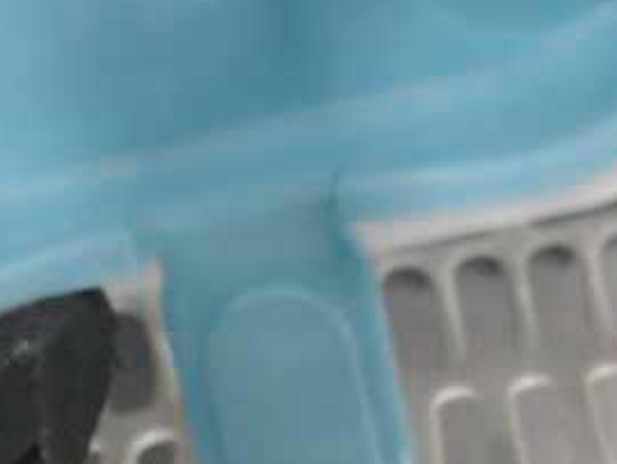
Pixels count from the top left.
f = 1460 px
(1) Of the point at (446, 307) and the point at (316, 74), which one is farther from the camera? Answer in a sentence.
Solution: The point at (446, 307) is the more distant one.
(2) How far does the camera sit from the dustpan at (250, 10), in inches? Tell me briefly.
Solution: Approximately 7.1 inches.
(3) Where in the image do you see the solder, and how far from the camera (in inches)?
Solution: This photo doesn't show any solder.
